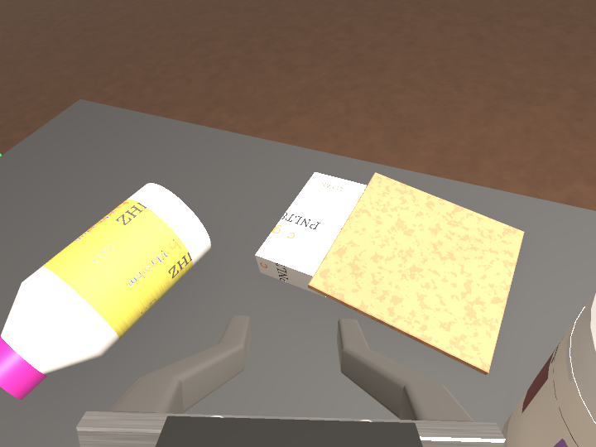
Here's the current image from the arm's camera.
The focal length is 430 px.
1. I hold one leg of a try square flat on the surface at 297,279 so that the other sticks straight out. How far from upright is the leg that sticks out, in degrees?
90
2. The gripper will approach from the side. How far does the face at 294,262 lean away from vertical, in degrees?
90
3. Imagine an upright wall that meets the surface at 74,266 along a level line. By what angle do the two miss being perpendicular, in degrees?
11
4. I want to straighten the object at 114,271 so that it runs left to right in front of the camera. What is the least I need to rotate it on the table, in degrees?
54
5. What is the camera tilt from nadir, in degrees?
43
